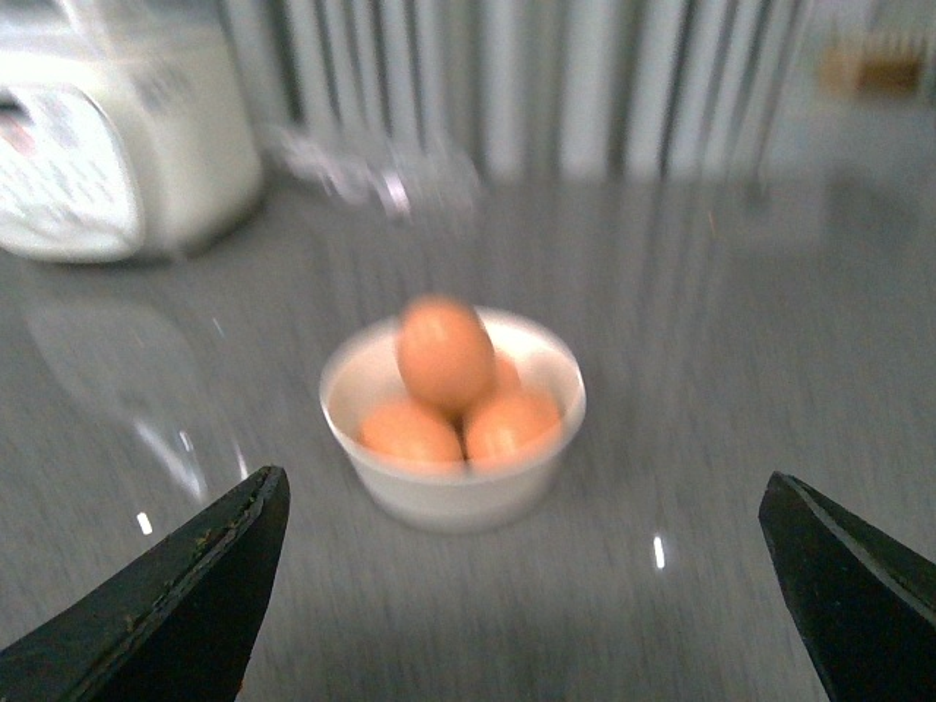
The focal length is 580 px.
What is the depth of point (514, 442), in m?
0.245
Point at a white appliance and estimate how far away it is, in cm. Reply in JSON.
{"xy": [132, 160], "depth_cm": 42.7}
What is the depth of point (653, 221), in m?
0.557
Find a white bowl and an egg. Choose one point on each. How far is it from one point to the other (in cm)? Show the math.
White bowl: pixel (359, 376), depth ≈ 28.9 cm
Egg: pixel (443, 342), depth ≈ 24.8 cm
Gap in the image plane ≈ 4.7 cm
Depth gap = 28.9 - 24.8 = 4.1 cm
Straight-line distance = √(gap in the image plane² + depth gap²) = √(4.7² + 4.1²) = 6.2 cm
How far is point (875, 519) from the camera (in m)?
0.258
